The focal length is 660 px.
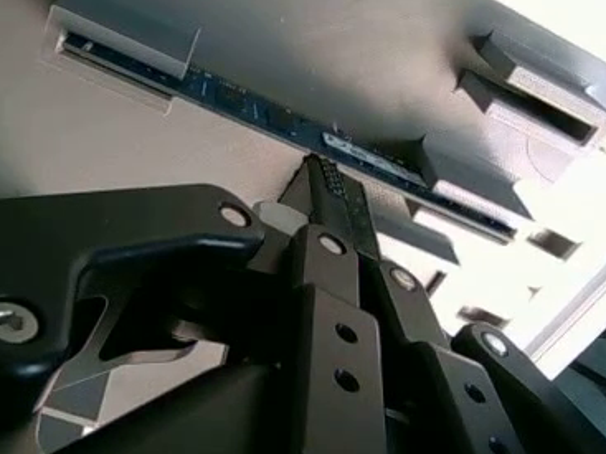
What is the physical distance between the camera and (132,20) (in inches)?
6.77

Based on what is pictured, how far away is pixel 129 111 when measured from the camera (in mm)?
193

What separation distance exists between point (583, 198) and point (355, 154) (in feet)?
0.298

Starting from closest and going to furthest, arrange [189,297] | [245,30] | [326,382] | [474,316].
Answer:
[326,382], [189,297], [245,30], [474,316]

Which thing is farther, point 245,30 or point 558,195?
point 558,195

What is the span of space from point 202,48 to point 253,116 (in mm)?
29

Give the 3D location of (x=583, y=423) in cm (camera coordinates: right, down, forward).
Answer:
(4.7, 3.3, 10.9)

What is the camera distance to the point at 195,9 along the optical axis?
0.586ft

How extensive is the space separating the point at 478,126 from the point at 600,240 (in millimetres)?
71

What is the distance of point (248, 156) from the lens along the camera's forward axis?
203 mm

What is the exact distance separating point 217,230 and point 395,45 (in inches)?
4.00

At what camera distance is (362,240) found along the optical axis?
0.466 ft

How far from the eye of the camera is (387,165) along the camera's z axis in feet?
0.617

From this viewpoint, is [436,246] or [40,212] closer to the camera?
[40,212]

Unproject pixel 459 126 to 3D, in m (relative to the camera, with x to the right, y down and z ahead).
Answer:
(0.048, -0.031, 0.202)

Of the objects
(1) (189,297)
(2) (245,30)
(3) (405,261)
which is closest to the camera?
(1) (189,297)

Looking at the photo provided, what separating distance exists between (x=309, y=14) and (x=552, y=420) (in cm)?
12.3

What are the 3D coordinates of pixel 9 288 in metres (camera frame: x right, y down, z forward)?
(-0.036, 0.007, 0.078)

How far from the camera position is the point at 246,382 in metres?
0.088

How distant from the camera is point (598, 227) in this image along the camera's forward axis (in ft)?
0.762

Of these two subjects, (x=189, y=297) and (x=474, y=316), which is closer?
(x=189, y=297)

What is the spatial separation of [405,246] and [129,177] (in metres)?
0.090

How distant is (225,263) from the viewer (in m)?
0.112
